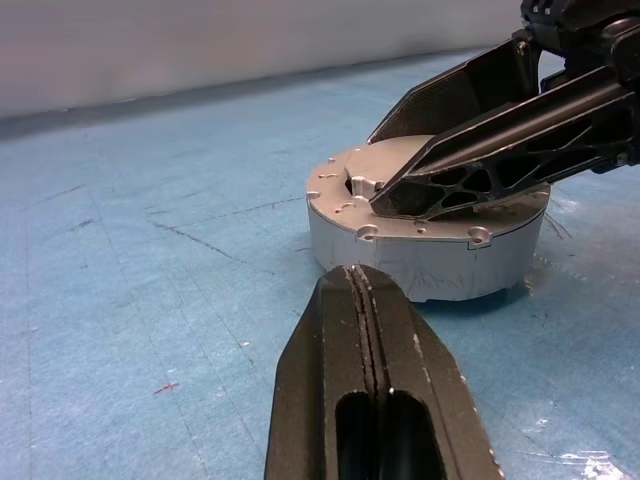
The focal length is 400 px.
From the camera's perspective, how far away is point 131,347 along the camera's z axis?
0.495 feet

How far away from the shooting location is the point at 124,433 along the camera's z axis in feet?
0.40

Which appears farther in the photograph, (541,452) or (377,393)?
(541,452)

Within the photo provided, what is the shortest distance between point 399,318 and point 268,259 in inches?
4.96

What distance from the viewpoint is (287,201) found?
0.793 feet

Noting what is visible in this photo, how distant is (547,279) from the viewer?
0.547 ft

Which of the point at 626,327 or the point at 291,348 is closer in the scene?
the point at 291,348

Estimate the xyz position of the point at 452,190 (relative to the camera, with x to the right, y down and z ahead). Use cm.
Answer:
(4.2, -1.7, 12.4)

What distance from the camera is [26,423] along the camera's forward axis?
125 millimetres

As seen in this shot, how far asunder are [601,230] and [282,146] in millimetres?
234

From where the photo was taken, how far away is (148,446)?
117 millimetres

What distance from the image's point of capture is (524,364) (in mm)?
131

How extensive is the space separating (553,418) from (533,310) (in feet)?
0.16

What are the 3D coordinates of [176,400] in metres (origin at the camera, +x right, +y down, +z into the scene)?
(-0.047, 0.052, 0.131)

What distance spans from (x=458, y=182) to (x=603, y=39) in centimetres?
5.9

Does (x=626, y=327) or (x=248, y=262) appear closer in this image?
(x=626, y=327)

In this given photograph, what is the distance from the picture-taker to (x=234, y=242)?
0.21m
